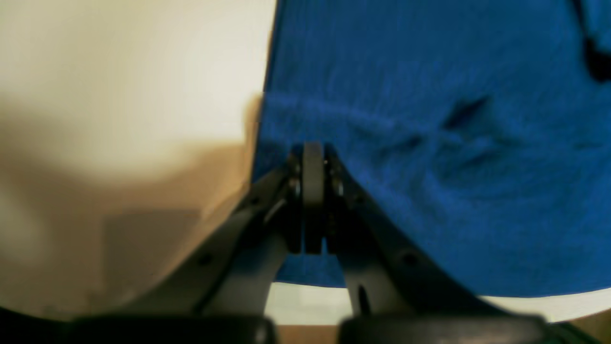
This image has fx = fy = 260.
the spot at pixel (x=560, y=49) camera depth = 14.5cm
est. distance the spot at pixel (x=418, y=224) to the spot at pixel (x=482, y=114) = 6.9cm
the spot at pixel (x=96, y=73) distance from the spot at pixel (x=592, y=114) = 27.1cm
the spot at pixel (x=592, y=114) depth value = 14.6cm
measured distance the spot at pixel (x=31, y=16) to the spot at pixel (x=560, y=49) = 28.6cm
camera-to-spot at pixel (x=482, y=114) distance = 14.1cm
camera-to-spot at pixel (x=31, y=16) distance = 12.8cm
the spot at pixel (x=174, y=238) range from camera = 13.4cm
